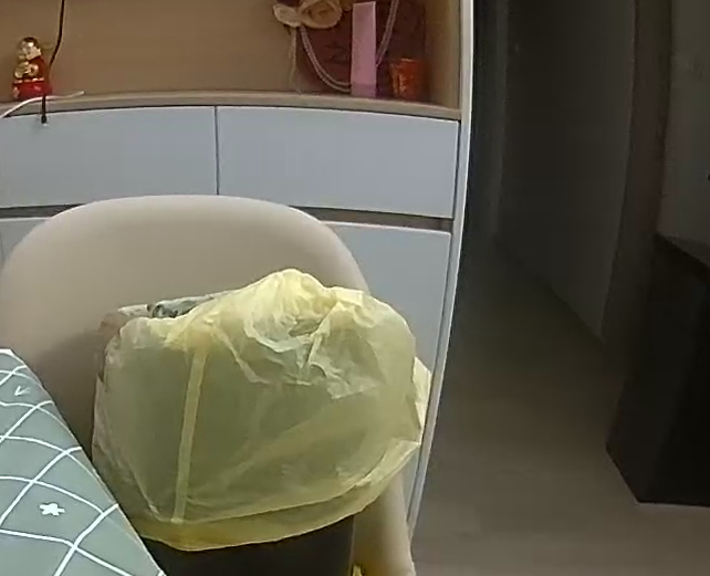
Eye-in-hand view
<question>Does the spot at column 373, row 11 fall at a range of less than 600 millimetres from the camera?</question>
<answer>No.</answer>
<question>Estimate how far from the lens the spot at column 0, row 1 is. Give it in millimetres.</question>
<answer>The spot at column 0, row 1 sits about 1304 millimetres away.</answer>
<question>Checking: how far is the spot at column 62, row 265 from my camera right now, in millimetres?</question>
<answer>Looks like 605 millimetres.</answer>
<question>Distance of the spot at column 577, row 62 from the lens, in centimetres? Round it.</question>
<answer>305 centimetres.</answer>
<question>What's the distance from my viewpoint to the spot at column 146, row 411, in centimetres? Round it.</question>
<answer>45 centimetres.</answer>
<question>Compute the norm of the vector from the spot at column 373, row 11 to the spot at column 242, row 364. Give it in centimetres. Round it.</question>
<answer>Straight line: 101 centimetres.</answer>
